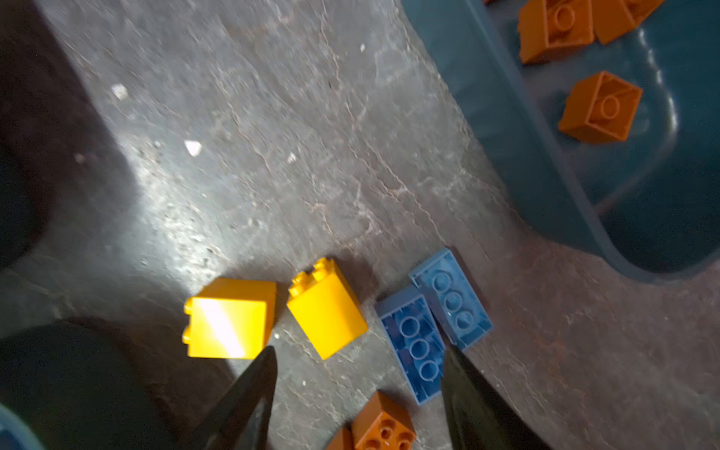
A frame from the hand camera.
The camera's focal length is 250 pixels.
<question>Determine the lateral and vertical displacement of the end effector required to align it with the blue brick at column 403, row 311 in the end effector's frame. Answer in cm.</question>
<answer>Right 3.3 cm, then down 3.7 cm.</answer>
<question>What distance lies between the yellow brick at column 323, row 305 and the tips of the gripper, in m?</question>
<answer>About 0.052 m.</answer>
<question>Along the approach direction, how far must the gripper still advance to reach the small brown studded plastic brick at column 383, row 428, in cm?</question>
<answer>About 2.7 cm.</answer>
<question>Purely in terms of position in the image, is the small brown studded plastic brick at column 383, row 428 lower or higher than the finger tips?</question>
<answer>Lower.</answer>
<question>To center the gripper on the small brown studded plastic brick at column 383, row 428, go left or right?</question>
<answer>Right.</answer>
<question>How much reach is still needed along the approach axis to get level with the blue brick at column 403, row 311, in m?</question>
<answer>About 0.058 m.</answer>
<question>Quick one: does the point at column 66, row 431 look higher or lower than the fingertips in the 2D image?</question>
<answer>Lower.</answer>
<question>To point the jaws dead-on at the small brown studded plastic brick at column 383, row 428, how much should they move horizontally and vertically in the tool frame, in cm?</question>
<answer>Right 2.0 cm, then down 10.2 cm.</answer>
